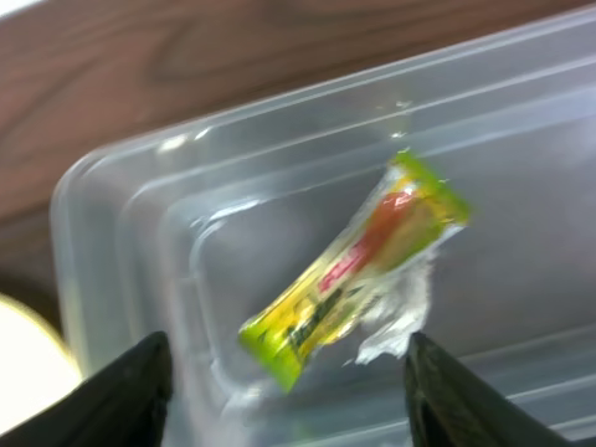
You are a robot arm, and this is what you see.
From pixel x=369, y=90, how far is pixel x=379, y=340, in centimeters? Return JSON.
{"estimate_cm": 12.2}
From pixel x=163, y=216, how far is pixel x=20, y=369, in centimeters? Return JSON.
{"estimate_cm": 12.0}
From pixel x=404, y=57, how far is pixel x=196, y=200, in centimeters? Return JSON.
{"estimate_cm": 15.8}
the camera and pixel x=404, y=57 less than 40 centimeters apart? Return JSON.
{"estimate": true}
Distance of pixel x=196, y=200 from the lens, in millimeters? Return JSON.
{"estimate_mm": 240}
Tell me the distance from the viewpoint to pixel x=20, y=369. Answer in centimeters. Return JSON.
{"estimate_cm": 22.6}
